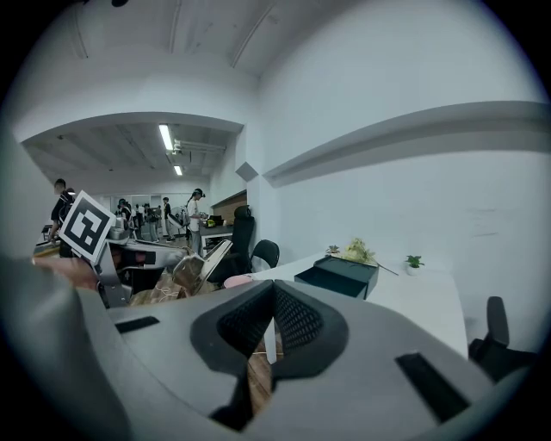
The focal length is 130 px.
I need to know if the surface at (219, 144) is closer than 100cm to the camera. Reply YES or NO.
NO
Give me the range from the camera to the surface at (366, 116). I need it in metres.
I'd say 0.468m.
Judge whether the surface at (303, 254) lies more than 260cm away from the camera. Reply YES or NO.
NO
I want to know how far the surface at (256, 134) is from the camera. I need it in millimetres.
It's 1347mm away.
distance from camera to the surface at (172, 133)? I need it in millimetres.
Approximately 2239mm.
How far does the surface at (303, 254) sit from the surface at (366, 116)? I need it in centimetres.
Close to 108.2cm.
